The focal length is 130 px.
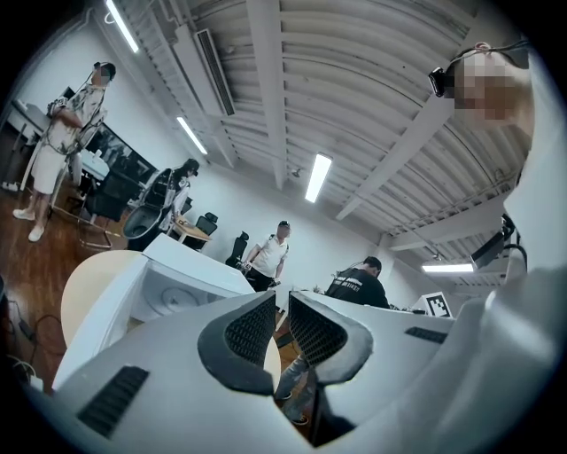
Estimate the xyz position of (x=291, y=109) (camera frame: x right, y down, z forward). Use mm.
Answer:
(101, -1714, 1594)

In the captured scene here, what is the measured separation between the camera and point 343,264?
9.984 ft

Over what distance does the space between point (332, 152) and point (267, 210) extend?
203.5cm

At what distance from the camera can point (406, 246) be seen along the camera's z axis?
92.67 inches

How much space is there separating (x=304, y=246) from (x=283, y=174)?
5.871 feet

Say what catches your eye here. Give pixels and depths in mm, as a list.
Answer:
- turntable plate (169,299): 422 mm

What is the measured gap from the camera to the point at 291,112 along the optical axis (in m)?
1.606

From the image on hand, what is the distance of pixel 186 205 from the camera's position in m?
3.001

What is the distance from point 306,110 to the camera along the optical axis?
60.27 inches

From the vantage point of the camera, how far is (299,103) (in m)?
1.456

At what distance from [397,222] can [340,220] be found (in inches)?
52.83

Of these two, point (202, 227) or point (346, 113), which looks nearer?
point (346, 113)

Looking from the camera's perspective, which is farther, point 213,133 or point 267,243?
point 213,133

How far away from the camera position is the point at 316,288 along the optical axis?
2742 millimetres

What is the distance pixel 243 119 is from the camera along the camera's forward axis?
2.173 metres

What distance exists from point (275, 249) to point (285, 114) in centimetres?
208.3

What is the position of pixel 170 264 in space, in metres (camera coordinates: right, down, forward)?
(-0.336, 0.113, 0.320)

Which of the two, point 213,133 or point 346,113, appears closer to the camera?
point 346,113
